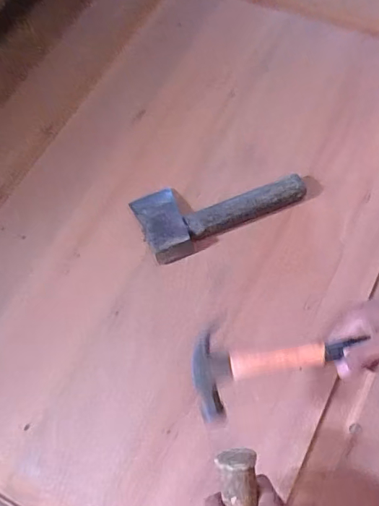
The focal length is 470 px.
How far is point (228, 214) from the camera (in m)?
0.668
